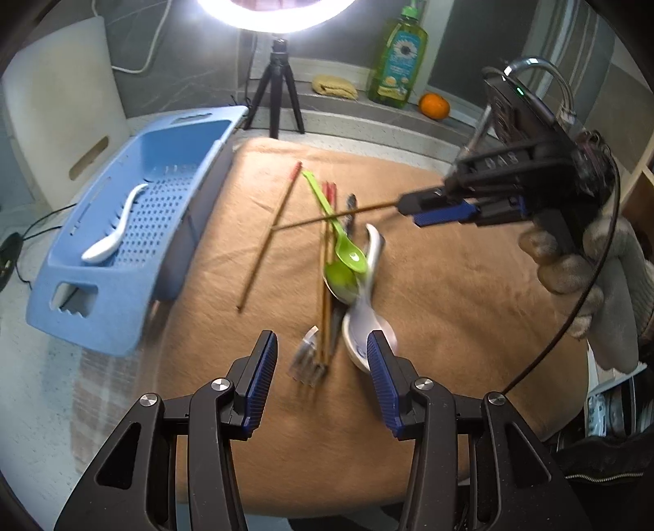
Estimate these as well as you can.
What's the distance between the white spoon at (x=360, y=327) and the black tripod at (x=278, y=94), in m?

0.396m

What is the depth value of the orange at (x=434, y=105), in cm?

42.5cm

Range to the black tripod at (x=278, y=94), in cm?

34.8cm

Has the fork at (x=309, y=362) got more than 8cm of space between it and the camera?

Yes

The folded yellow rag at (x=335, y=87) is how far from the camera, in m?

0.401m

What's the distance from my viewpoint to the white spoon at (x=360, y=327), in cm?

19.1cm

